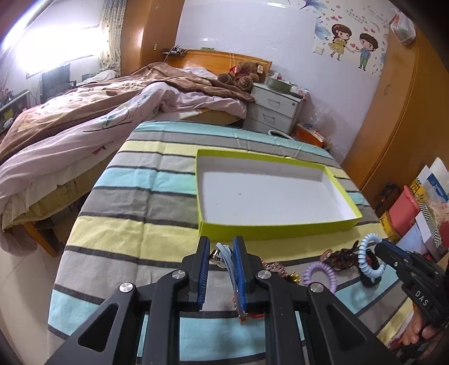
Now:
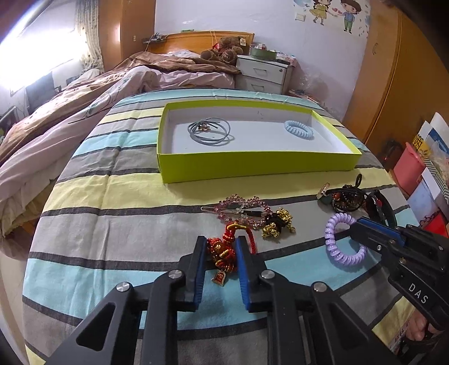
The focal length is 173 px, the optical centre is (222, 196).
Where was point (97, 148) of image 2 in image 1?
[126, 185]
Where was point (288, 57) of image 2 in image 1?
[301, 90]
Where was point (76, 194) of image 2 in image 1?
[110, 238]
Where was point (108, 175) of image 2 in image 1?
[143, 223]
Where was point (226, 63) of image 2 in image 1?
[241, 90]
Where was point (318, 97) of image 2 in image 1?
[325, 132]
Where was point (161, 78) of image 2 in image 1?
[178, 98]
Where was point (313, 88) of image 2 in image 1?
[322, 123]
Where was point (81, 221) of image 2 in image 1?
[121, 268]
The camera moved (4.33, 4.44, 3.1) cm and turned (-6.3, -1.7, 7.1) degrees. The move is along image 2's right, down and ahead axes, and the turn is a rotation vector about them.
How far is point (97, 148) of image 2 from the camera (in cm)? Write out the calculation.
In image 1: (126, 185)
Lens distortion: too large to triangulate
Depth by eye ≈ 19.2 cm
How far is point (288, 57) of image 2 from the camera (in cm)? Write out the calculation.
In image 1: (301, 90)
Lens distortion: too large to triangulate
Depth by eye ≈ 103.9 cm
